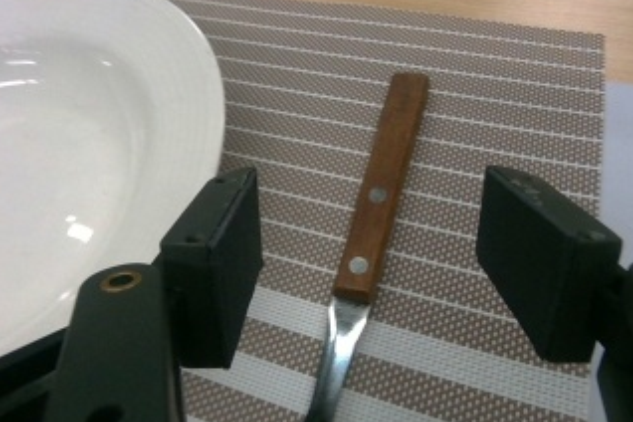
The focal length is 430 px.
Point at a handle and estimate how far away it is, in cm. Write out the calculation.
Location: (363, 261)
Edge pixels: (363, 181), (398, 190)
Size in pixels = sqrt((398 - 363)^2 + (190 - 181)^2) = 36 px
Physical size: about 1.3 cm
Distance = focal length * physical size / size in pixels = 430 * 1.3 / 36 = 15.5 cm
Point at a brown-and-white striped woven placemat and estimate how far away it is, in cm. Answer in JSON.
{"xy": [452, 387], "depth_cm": 13.1}
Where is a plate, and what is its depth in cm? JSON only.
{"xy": [72, 86], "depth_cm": 19.2}
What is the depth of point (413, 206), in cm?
16.3
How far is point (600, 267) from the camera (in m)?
0.07
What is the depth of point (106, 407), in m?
0.05
